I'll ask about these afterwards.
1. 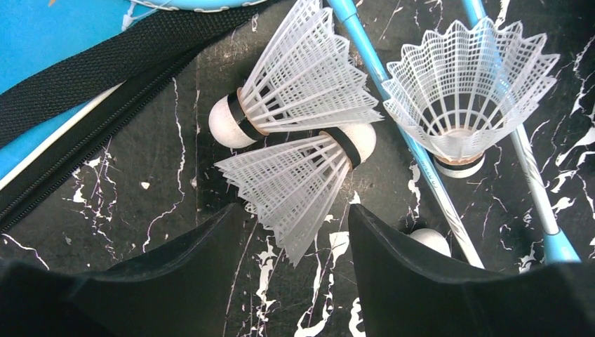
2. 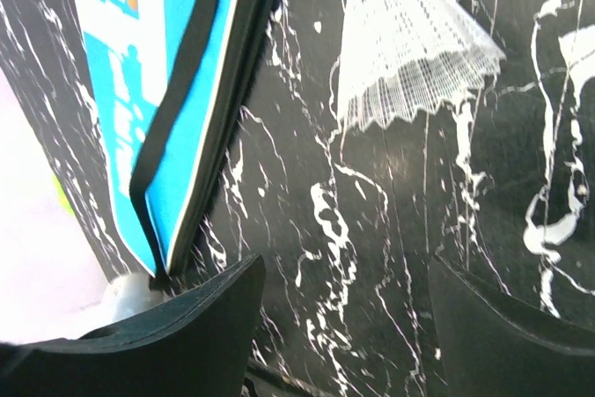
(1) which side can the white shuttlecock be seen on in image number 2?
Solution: right
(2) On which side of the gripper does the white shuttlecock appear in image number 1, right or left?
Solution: right
